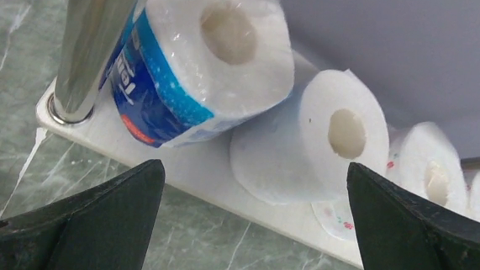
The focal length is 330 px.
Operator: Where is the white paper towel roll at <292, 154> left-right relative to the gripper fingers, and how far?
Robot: 0.015 m right
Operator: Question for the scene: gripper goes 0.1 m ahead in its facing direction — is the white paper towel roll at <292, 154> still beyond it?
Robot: no
